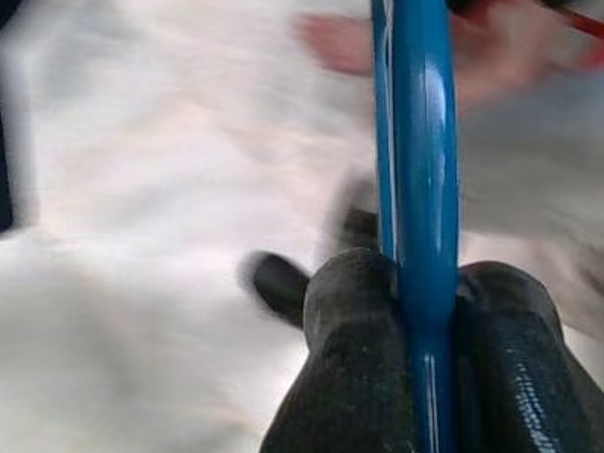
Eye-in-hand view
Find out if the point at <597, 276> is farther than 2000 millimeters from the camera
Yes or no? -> No
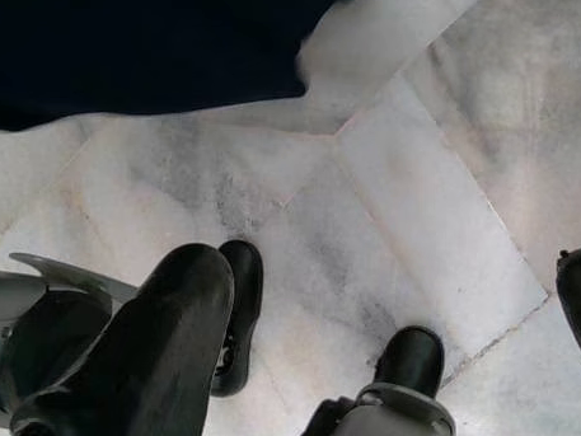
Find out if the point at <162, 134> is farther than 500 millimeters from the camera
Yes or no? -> Yes
